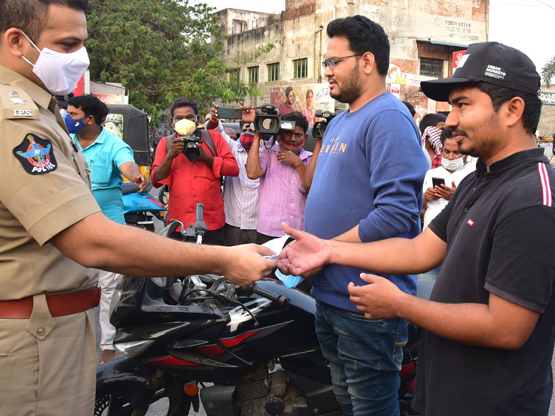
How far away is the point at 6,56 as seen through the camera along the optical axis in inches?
68.8

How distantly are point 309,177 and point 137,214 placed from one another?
2257mm

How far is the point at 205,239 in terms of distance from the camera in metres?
4.76

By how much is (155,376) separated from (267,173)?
235 cm

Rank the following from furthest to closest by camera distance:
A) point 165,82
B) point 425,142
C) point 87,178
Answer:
1. point 165,82
2. point 425,142
3. point 87,178

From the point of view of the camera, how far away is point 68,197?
158 cm

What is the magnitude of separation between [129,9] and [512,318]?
17370 millimetres

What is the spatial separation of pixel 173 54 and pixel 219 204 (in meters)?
14.1

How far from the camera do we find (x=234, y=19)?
31.3 m

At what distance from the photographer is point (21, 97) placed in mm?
1657

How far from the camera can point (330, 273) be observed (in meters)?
2.25

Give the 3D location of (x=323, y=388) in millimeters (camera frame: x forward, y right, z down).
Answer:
(2600, 231, 903)

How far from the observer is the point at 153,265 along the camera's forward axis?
1709mm

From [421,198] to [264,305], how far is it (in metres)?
0.90

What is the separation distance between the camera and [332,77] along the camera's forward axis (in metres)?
2.44

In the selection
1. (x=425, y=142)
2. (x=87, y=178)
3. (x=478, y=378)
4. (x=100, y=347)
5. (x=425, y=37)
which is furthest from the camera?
(x=425, y=37)

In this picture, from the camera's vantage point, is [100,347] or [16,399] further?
[100,347]

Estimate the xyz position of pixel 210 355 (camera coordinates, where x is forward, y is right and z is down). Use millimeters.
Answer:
(2460, -319, 696)

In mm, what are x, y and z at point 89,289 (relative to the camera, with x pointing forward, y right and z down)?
(1866, -674, 293)

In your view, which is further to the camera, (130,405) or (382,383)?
(130,405)

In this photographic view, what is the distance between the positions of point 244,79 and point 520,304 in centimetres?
2977

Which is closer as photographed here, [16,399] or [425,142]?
[16,399]

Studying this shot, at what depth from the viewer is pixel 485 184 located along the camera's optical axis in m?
1.64
